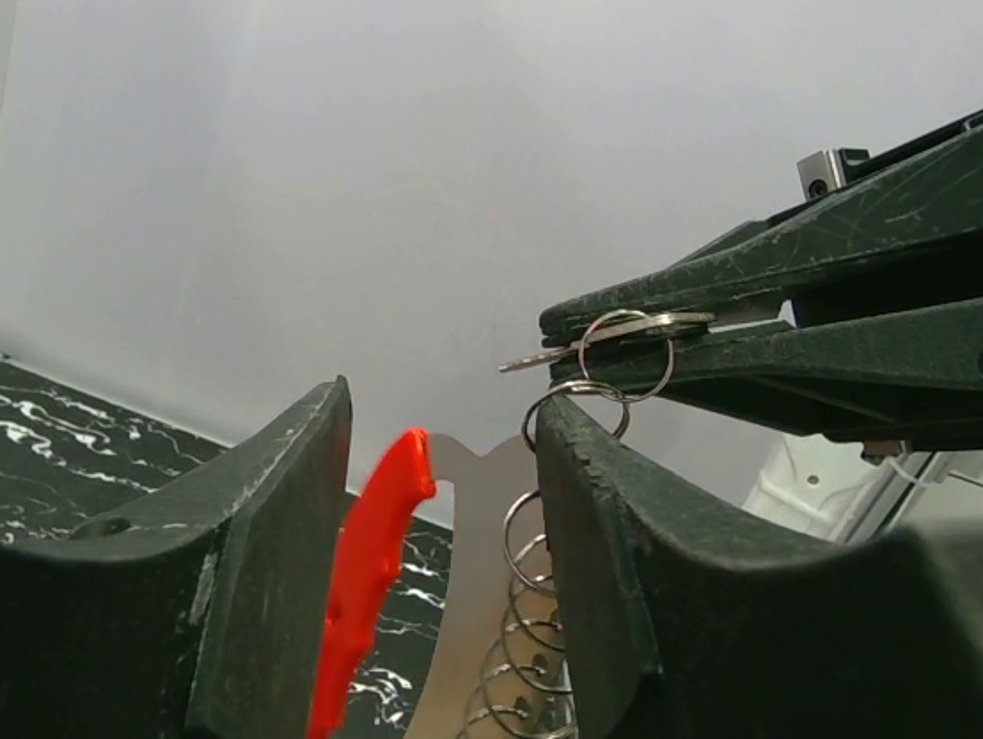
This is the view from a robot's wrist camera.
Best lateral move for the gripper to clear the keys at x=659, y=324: left.
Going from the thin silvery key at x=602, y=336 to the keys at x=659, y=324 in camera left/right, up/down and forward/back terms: 1.0cm right, 0.2cm up and 0.4cm back.
